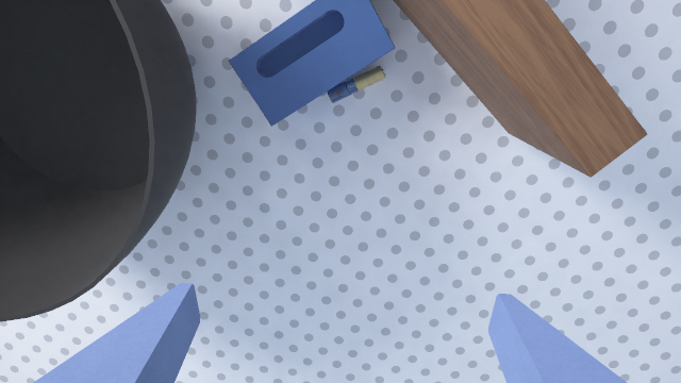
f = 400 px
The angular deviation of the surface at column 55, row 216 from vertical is 22 deg.
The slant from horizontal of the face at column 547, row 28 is 0 deg.
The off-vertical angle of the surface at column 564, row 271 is 90 deg.
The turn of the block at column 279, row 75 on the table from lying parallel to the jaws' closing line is 33 deg.
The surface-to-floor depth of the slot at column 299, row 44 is 12 mm.
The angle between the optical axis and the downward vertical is 19 deg.
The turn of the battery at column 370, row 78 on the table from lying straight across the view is 25 deg.
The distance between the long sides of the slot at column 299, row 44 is 14 mm.
